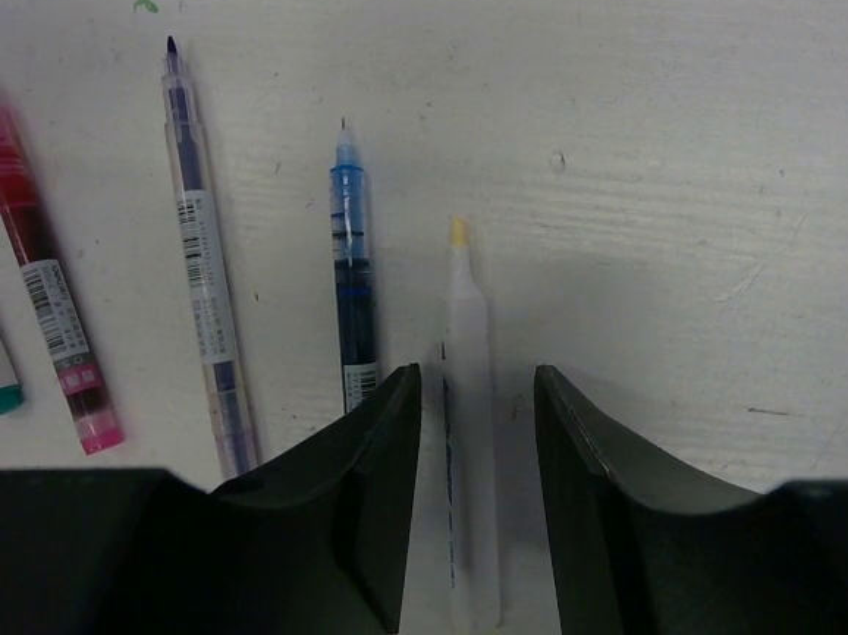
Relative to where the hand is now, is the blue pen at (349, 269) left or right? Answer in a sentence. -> In the photo, the blue pen at (349, 269) is found to the left of the gripper.
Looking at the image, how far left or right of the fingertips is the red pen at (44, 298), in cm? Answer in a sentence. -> The left/right displacement of the red pen at (44, 298) relative to the tool tip is 12.7 cm left.
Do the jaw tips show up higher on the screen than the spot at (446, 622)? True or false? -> True.
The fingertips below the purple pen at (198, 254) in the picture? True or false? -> True.
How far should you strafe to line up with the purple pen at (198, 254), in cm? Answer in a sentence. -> Seen from the wrist camera, the purple pen at (198, 254) is offset from the fingertips by 7.8 cm left.
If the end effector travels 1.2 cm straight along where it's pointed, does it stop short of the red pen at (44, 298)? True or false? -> True
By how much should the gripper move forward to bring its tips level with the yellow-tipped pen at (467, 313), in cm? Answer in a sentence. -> The approach depth from the fingertips to the yellow-tipped pen at (467, 313) is about 1.4 cm.
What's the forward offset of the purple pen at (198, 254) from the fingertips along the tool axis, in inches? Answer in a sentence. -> The remaining forward travel before the fingers are even with the purple pen at (198, 254) is 1.1 in.
